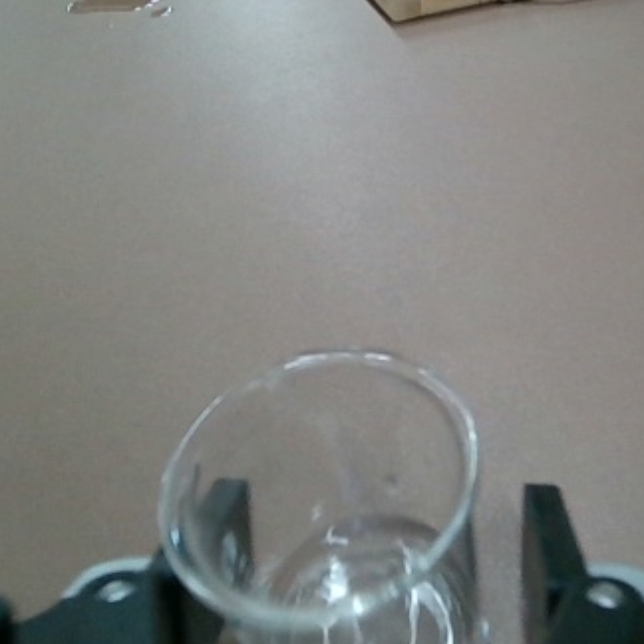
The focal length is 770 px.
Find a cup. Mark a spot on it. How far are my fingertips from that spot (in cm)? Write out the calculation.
Where the fingertips would meet: pixel (387, 520), depth ≈ 16.4 cm
Cup: pixel (317, 493), depth ≈ 16.8 cm
Forward = object depth − fingertip depth = 16.8 − 16.4 = 0.4 cm
Right of the fingertips ≈ -1.6 cm
Down from the fingertips ≈ -0.4 cm
Straight-line distance = √(forward² + right² + down²) = √(0.4² + (-1.6)² + (-0.4)²) = 1.7 cm
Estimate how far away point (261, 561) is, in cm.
16.0
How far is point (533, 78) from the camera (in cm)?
35.0
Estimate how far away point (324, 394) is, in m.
0.18
